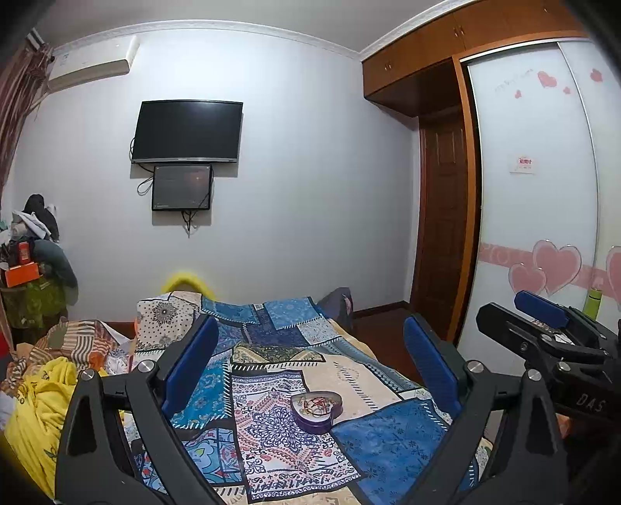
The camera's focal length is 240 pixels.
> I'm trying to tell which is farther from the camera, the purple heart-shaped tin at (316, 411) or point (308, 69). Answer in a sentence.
That's point (308, 69).
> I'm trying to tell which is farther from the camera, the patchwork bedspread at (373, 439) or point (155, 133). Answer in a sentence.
That's point (155, 133).
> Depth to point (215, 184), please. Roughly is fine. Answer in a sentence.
It's about 1.4 m away.
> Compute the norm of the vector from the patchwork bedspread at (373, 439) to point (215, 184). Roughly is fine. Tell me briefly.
~1.6 m
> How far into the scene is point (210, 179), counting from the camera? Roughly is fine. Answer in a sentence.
The camera is 1.4 m from point (210, 179).
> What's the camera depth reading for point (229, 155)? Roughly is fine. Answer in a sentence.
The camera is 1.4 m from point (229, 155).
